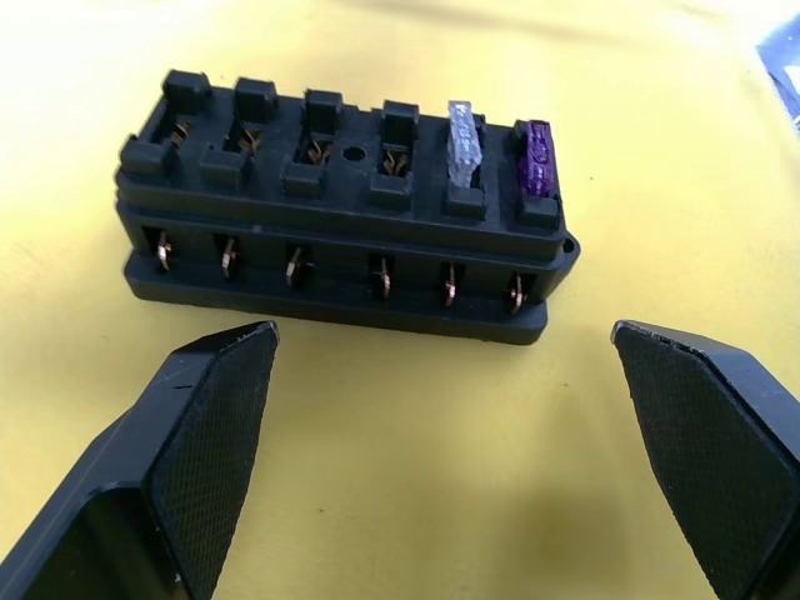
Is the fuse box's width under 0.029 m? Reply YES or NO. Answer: NO
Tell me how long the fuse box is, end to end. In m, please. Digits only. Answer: 0.089
